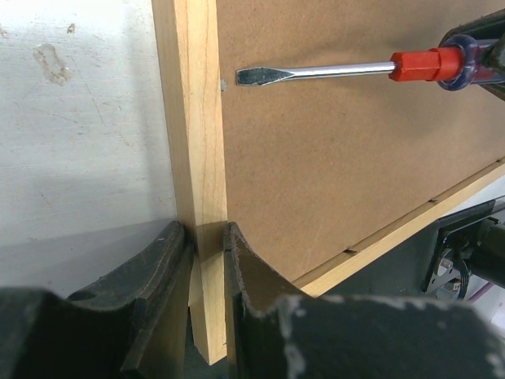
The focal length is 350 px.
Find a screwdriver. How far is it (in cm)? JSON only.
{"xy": [449, 64], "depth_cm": 13.4}
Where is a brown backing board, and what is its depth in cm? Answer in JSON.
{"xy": [348, 147], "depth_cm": 19.1}
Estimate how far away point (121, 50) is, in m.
0.11
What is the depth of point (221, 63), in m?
0.13
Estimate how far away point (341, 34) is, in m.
0.16
